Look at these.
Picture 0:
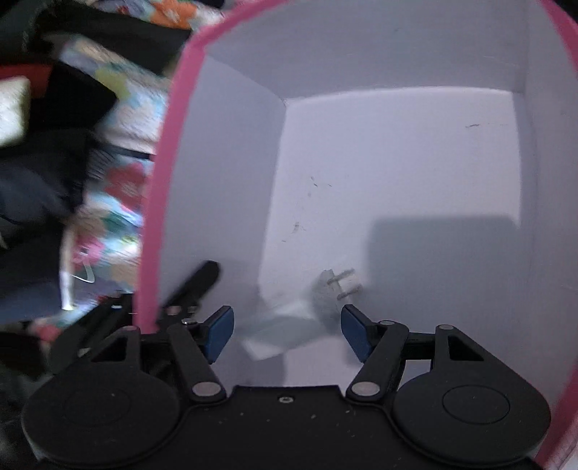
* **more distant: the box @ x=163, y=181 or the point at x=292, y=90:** The point at x=292, y=90
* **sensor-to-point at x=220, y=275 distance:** 19 centimetres
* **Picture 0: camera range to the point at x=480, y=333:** 12 centimetres
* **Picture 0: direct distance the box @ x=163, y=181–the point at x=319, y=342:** 15 centimetres
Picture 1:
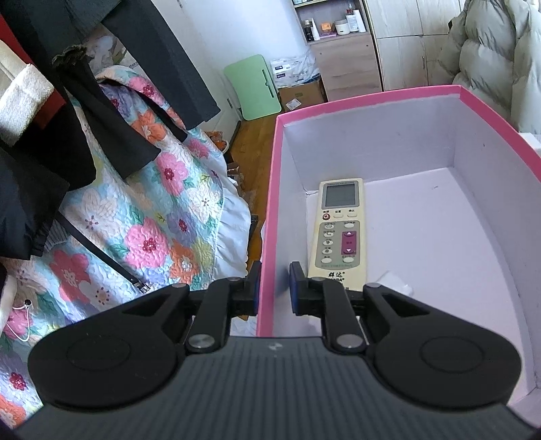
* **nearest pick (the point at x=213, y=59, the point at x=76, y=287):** The point at x=76, y=287
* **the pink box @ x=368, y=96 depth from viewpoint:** 21 centimetres
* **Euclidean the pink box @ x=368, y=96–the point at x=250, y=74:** 210 centimetres
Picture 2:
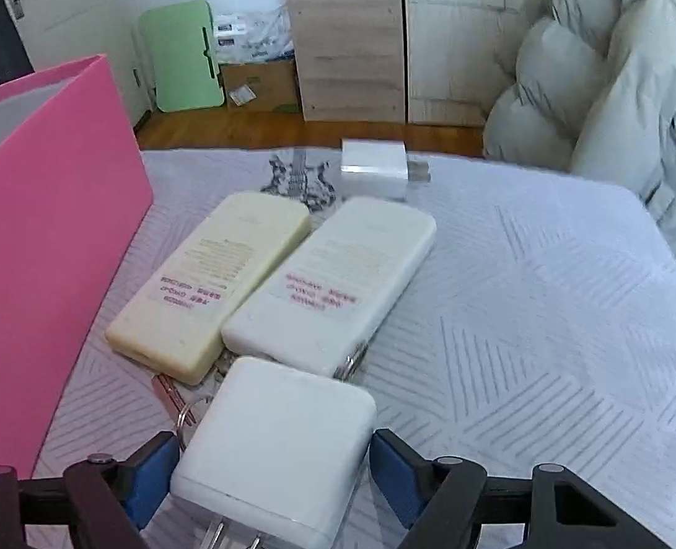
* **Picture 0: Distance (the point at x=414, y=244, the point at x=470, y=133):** 8 centimetres
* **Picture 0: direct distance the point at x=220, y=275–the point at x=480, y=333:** 17 centimetres
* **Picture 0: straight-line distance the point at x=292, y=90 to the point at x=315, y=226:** 11 centimetres
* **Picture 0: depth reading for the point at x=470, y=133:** 12 centimetres
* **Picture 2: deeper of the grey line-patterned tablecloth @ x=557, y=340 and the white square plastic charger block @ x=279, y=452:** The grey line-patterned tablecloth
